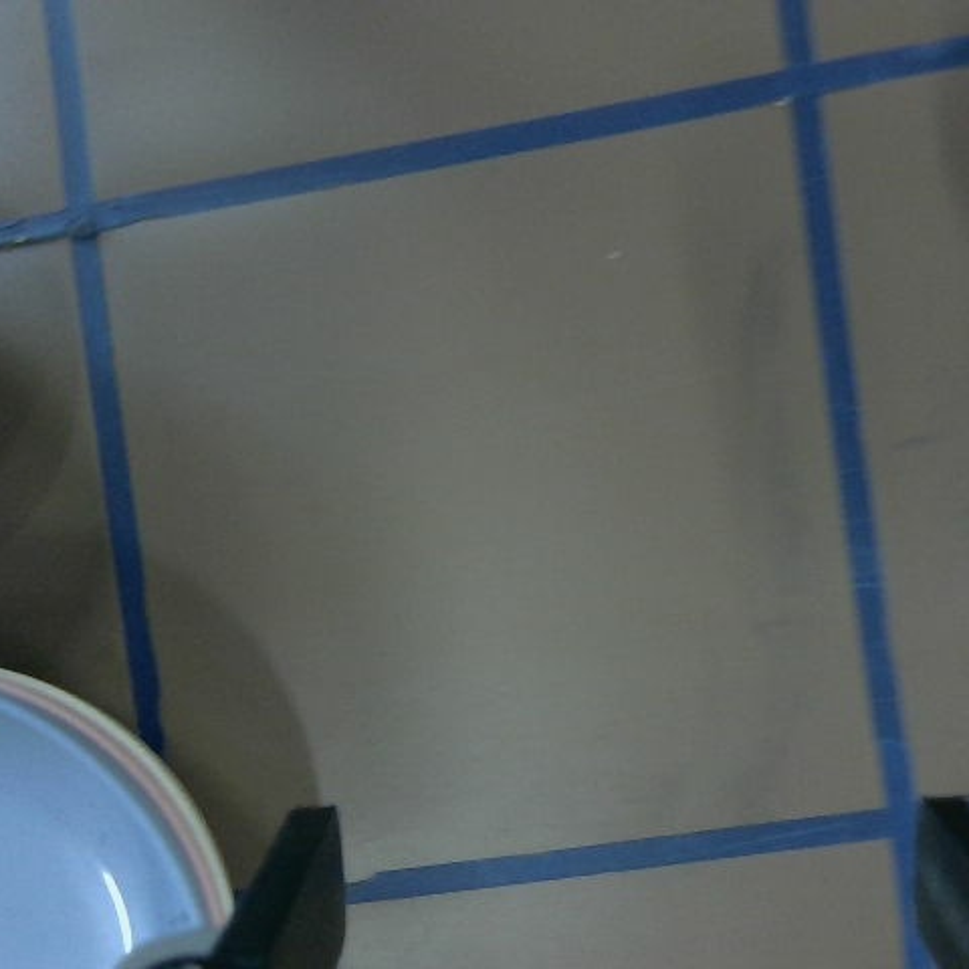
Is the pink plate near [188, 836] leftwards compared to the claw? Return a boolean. true
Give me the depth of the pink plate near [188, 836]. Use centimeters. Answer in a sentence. The pink plate near [188, 836] sits about 29.4 cm away.
